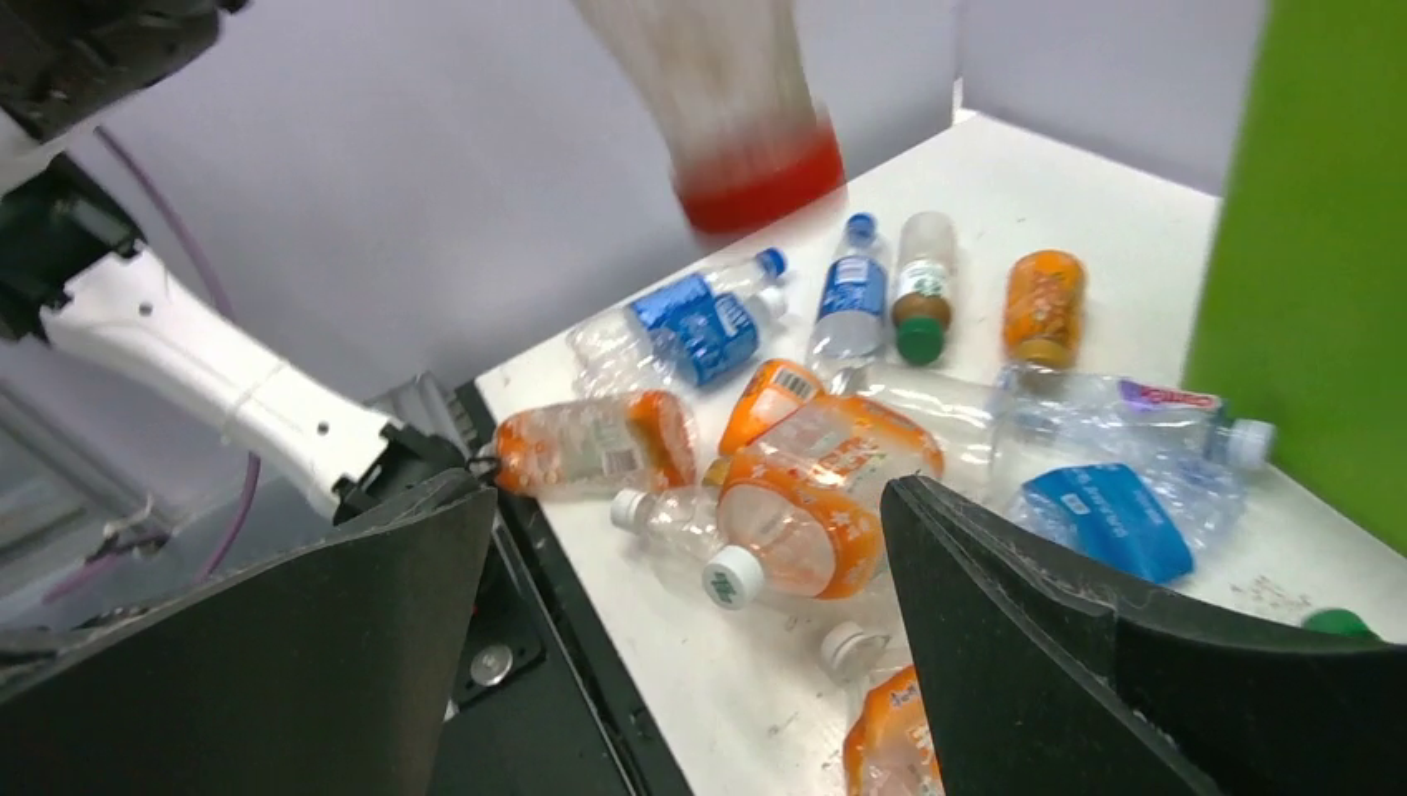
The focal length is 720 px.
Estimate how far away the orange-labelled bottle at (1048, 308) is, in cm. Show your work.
Actual span ≈ 5.7 cm
Opposite edges: (1006, 306), (1082, 311)
Span in the image = √((1082 − 1006)² + (311 − 306)²) = 76 px
Distance from the camera = focal length × actual span ÷ span in the image = 720 × 5.7 ÷ 76 = 54.0 cm
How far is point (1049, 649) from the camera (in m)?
0.081
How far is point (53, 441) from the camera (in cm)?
60.7
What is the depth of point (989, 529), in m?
0.106
